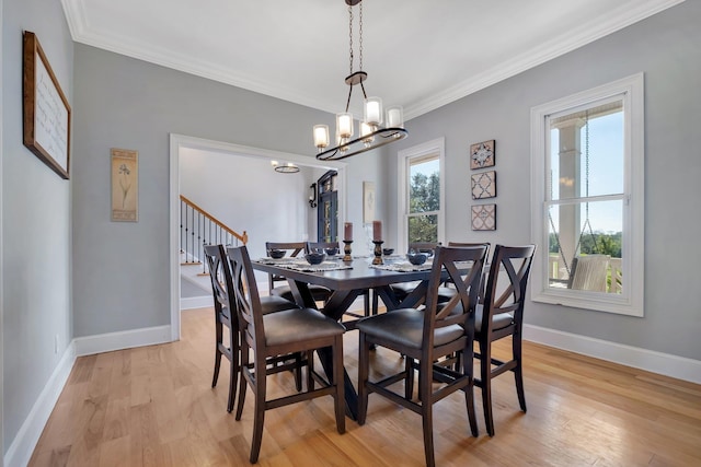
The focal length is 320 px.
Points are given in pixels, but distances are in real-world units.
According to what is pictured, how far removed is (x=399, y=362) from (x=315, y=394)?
3.94 ft

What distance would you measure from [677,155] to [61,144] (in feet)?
14.8

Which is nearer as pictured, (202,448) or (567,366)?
(202,448)

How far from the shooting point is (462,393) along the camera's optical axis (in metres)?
2.17

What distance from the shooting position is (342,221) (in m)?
4.62

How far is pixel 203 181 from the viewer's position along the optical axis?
657cm

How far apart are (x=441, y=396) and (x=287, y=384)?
120cm

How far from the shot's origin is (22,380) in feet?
5.07

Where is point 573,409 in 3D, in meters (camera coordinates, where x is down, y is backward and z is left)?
(1.06, -1.95, -1.34)

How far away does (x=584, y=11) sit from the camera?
2.64 meters

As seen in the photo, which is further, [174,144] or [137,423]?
[174,144]

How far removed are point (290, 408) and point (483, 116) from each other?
352 centimetres

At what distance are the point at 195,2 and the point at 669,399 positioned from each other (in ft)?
14.3

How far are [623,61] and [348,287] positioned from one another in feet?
9.96

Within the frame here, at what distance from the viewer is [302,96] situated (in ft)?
13.6

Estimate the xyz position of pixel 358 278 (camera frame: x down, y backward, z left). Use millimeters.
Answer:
(218, -1573, -40)

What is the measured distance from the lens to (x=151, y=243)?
10.5 feet

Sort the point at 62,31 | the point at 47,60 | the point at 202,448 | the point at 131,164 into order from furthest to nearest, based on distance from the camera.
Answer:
1. the point at 131,164
2. the point at 62,31
3. the point at 47,60
4. the point at 202,448

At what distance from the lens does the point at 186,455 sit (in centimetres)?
154

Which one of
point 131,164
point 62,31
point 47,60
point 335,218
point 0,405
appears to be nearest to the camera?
point 0,405

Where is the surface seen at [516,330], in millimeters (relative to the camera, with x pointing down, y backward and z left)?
(583, -1939, -992)

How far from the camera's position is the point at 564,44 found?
9.82 feet

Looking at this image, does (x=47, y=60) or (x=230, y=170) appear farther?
(x=230, y=170)
